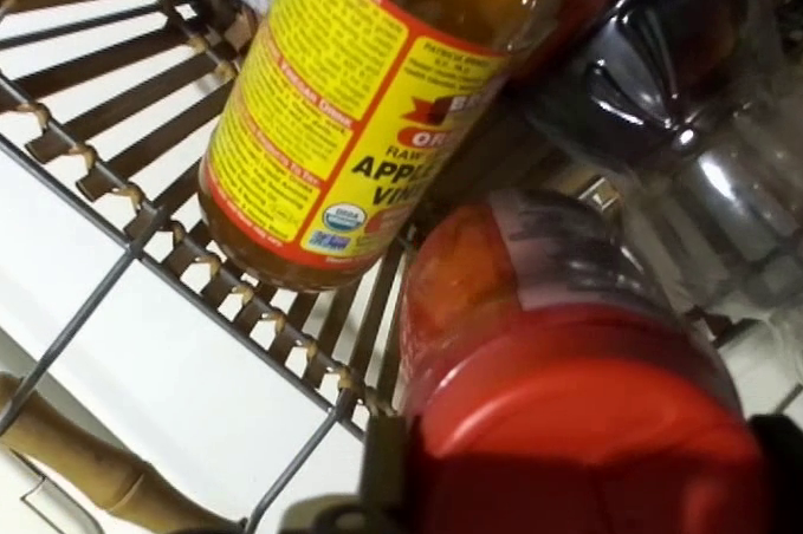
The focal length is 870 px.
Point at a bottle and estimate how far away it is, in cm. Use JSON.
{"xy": [413, 2], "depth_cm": 21.6}
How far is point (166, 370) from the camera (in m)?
0.42
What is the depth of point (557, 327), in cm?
15.1
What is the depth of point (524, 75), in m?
0.28
